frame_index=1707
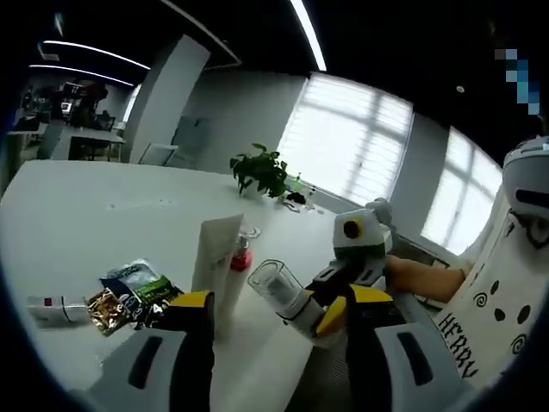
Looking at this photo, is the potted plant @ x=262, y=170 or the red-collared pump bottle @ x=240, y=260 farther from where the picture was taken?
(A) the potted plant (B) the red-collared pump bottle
(A) the potted plant
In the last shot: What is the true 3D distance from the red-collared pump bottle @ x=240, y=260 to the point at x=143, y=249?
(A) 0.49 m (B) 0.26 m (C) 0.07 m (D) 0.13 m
(B) 0.26 m
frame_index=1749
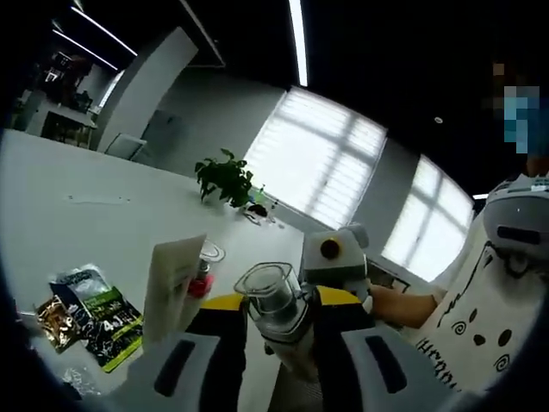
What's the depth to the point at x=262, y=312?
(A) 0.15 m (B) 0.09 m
(B) 0.09 m
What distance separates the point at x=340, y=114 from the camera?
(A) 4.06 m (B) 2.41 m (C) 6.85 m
(B) 2.41 m
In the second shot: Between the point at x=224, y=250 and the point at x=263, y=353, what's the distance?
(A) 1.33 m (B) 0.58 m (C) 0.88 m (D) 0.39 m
(D) 0.39 m
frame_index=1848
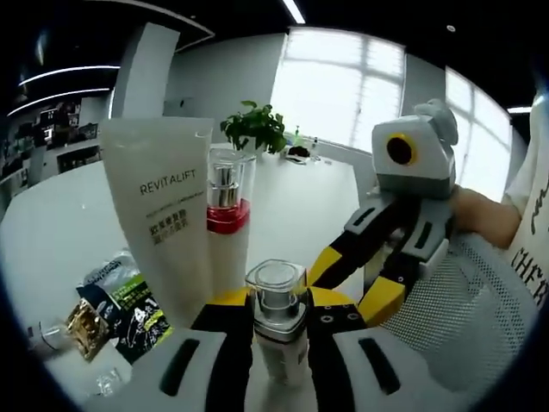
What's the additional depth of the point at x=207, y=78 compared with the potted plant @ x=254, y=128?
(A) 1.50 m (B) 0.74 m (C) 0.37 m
(A) 1.50 m
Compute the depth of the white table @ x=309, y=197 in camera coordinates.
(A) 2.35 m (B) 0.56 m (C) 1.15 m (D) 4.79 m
(B) 0.56 m
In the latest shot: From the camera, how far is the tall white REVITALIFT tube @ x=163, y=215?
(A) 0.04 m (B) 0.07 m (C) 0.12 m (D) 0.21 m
(B) 0.07 m
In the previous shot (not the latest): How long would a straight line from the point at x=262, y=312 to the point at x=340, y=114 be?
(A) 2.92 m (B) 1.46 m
(A) 2.92 m
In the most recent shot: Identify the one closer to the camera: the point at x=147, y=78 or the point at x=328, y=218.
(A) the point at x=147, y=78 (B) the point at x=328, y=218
(B) the point at x=328, y=218
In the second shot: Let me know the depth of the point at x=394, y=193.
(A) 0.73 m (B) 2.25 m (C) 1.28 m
(B) 2.25 m
